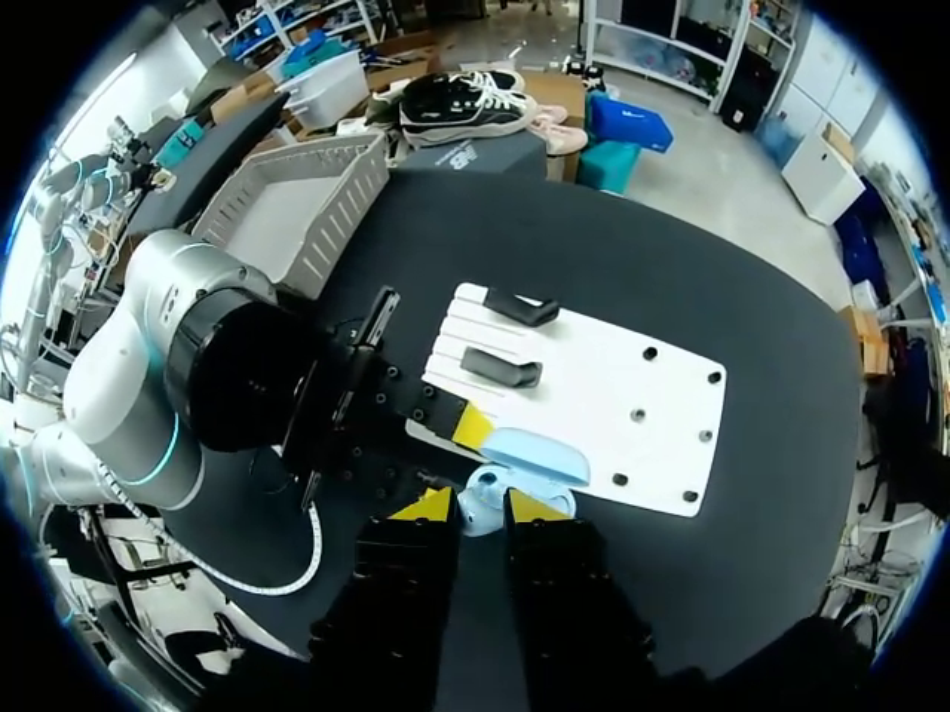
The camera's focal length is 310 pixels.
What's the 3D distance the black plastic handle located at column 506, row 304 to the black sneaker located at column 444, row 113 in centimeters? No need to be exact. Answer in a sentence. Between the black plastic handle located at column 506, row 304 and the black sneaker located at column 444, row 113, the distance is 51 cm.
